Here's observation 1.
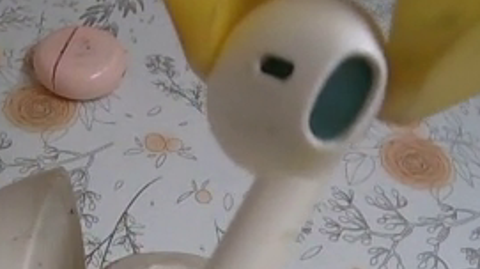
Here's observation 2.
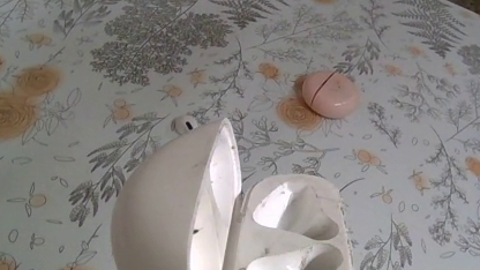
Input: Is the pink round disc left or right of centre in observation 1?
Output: left
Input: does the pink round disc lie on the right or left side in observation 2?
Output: right
